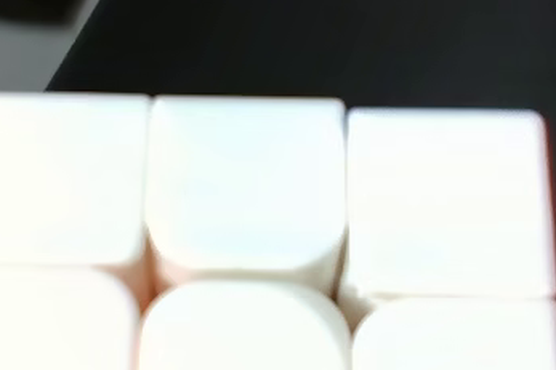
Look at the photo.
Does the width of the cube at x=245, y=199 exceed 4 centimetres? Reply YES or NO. NO
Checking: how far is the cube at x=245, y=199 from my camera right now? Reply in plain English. In this image, the depth of the cube at x=245, y=199 is roughly 90 millimetres.
